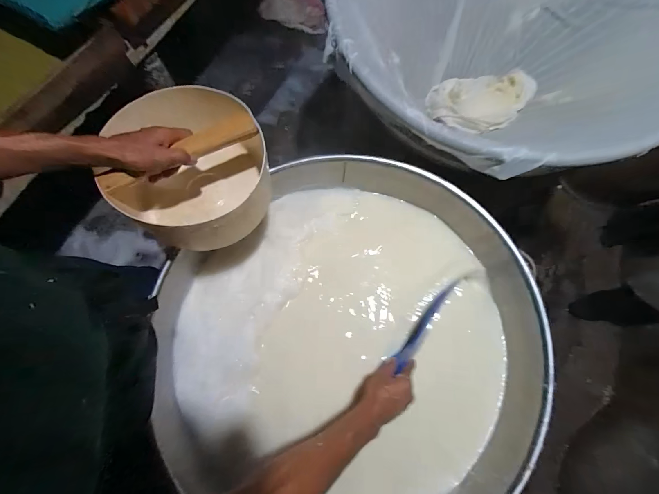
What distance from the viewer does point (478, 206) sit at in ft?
2.111

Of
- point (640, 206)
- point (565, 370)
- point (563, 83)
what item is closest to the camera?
point (563, 83)

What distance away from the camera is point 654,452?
1.009 m

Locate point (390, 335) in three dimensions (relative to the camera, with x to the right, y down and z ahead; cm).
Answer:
(14.6, 21.2, 69.4)

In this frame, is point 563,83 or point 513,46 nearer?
point 563,83

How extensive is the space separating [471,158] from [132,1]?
1.180 metres

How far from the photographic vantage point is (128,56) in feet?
3.418

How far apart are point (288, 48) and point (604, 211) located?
6.332ft

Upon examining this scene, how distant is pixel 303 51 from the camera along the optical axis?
1.846m

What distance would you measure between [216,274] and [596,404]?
5.297ft

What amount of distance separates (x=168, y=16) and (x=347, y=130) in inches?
40.35

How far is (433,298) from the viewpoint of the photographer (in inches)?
27.37

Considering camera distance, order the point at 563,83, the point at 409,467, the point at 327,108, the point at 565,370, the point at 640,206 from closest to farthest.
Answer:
the point at 409,467 → the point at 563,83 → the point at 640,206 → the point at 565,370 → the point at 327,108

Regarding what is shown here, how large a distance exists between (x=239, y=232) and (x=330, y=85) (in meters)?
1.555

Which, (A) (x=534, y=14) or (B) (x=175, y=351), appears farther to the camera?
(A) (x=534, y=14)

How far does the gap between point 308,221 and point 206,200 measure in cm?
26.3

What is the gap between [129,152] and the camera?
44.4cm

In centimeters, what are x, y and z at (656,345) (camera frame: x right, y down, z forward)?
(131.3, 39.5, 117.0)

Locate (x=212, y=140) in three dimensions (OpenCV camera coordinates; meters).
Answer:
(-0.207, -0.188, 0.513)

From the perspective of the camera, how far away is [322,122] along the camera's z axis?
1792 millimetres

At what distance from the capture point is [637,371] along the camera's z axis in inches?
46.88

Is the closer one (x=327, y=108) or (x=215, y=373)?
(x=215, y=373)

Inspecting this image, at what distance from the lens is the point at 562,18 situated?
2.871 ft
